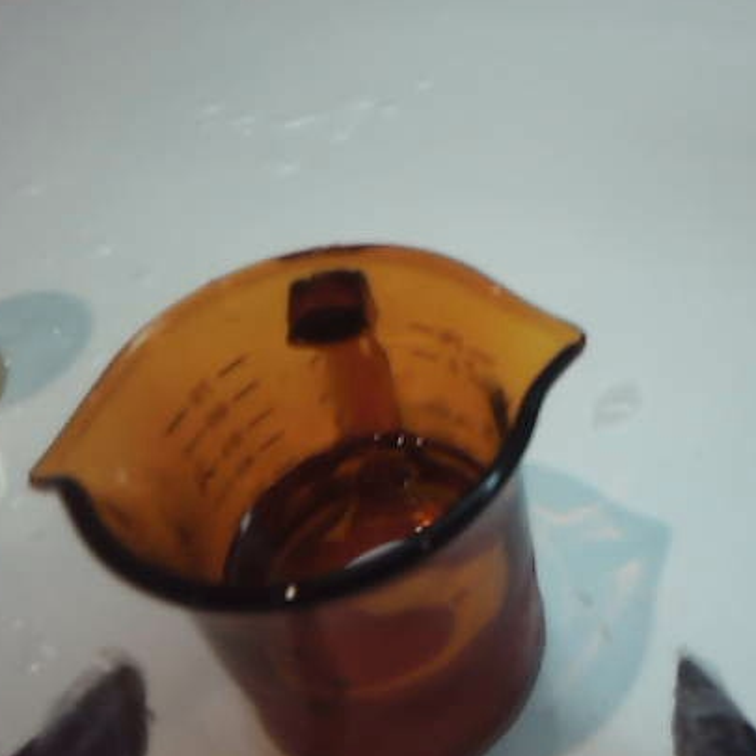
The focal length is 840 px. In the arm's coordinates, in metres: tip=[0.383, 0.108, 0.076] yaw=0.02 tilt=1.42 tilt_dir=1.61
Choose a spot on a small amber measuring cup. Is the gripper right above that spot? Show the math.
Small amber measuring cup: at (386, 663)
Spot straight below the gripper: (410, 675)
Error right in the picture ≈ -0.005 m
Error up in the picture ≈ 0.008 m
Picture right, in the arm's axes = (cos(yaw), sin(yaw)) = (cos(0.02), sin(0.02)) = (1.000, 0.020)
Picture up, in the arm's axes = (-sin(yaw), cos(yaw)) = (-0.020, 1.000)
Move = error right × picture right + error up × picture up = -0.005 × (1.000, 0.020) + 0.008 × (-0.020, 1.000) = (-0.005, 0.008) m
New position = tip + move = (0.383, 0.108) + (-0.005, 0.008) = (0.378, 0.116) m
Distance to move = √((-0.005)² + 0.008²) = 0.009 m
Lined up (within 0.02 m)? 0.009 < 0.02, so yes
